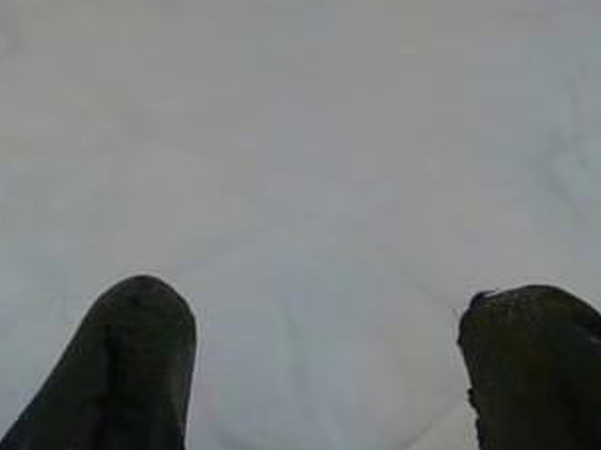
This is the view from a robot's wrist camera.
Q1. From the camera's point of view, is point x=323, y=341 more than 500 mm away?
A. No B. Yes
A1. A. No

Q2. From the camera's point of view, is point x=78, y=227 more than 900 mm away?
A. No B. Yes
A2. A. No

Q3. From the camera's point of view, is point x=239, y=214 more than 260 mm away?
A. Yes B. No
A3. A. Yes

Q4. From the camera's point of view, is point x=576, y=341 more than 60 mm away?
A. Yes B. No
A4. A. Yes

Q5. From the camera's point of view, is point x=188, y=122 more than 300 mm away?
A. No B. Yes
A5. B. Yes

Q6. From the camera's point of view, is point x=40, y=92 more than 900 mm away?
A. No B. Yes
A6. A. No

